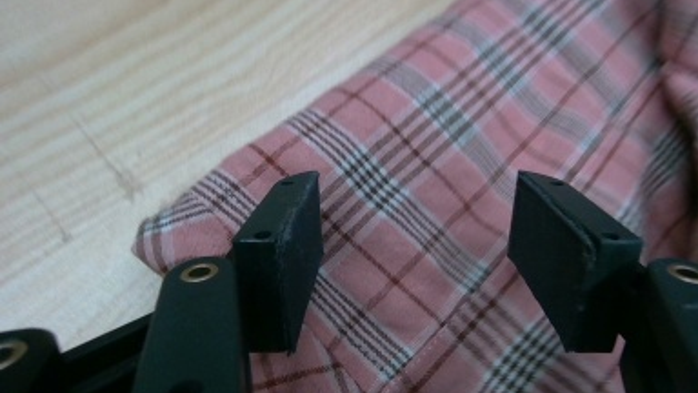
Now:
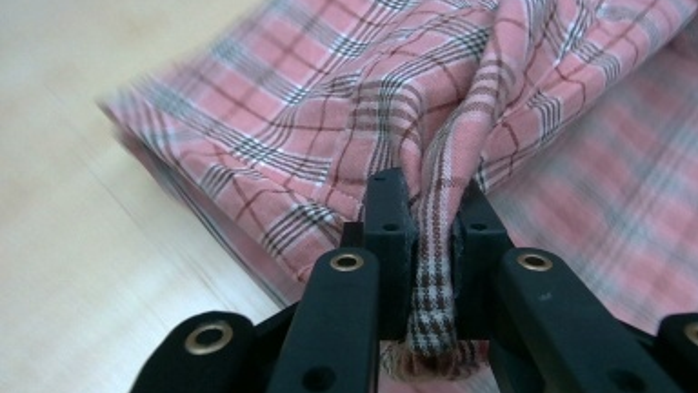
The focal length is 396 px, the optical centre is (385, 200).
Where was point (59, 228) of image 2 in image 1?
out of view
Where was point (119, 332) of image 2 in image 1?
out of view
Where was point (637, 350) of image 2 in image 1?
on the gripper
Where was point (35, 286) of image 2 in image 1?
out of view
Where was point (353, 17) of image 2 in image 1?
out of view
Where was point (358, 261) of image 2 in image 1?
on the gripper
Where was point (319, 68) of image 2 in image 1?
out of view
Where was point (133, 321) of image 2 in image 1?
out of view
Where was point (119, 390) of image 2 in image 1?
out of view
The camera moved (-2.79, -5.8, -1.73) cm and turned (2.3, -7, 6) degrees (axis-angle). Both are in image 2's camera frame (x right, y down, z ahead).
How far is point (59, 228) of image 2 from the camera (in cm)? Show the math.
In image 1: out of view, so can't triangulate
Depth by eye ≈ 19.0 cm
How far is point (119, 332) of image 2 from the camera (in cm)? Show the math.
In image 1: out of view, so can't triangulate
Depth by eye ≈ 16.4 cm
